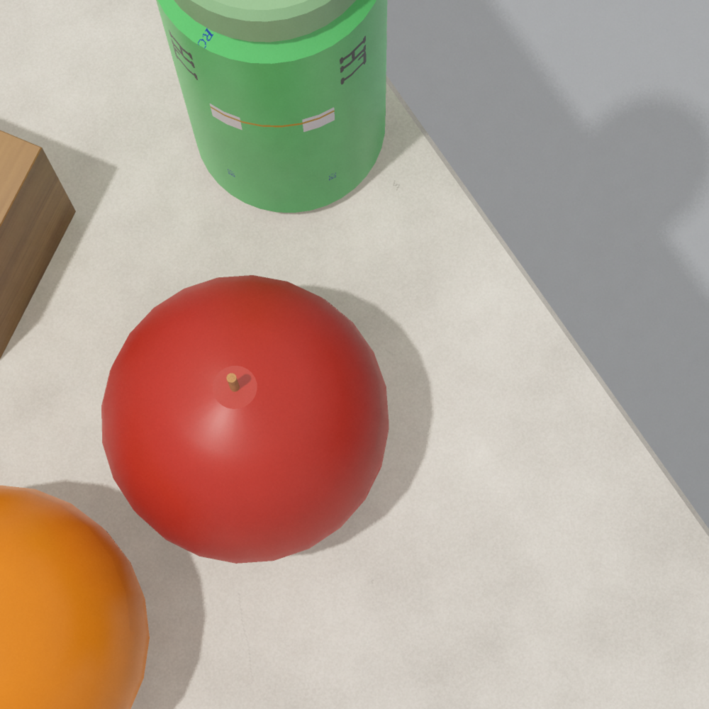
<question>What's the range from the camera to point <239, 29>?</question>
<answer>38.4 cm</answer>
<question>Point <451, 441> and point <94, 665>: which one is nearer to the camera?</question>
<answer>Point <94, 665></answer>
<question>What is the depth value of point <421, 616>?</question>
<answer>47.4 cm</answer>
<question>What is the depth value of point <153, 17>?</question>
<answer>52.5 cm</answer>
